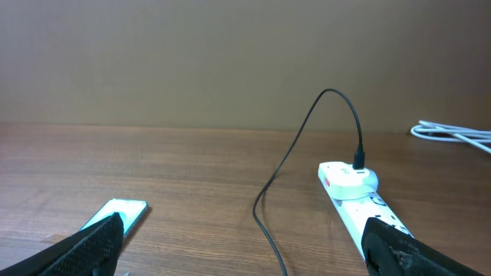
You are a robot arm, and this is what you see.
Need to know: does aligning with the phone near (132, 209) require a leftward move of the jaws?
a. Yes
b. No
a
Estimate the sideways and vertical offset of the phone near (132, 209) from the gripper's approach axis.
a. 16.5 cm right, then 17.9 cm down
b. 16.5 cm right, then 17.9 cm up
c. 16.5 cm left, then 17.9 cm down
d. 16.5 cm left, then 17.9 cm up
c
